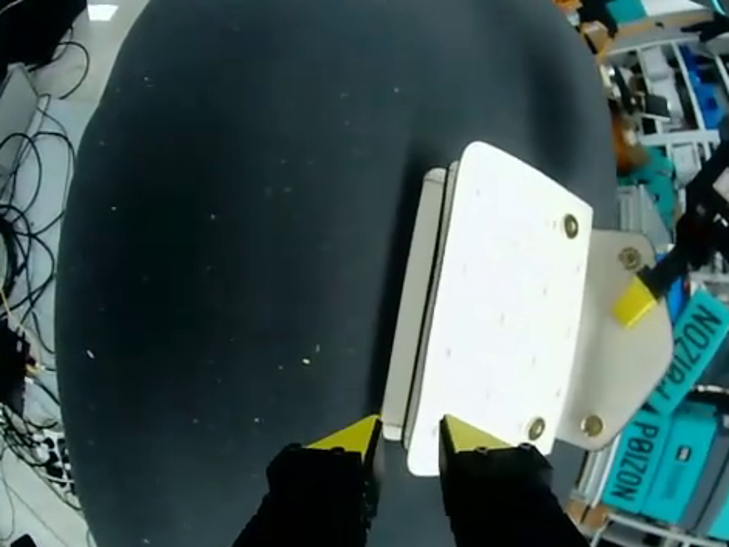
point (467,251) range from camera (centimetres)	17.3
point (613,76) range from camera (centimetres)	121.2
point (643,400) range from camera (centimetres)	17.0
point (632,198) range from camera (centimetres)	68.9
point (547,28) range from camera (centimetres)	34.8
point (372,91) range from camera (centimetres)	20.1
point (467,251) / point (372,91) distance (centimetres)	12.8
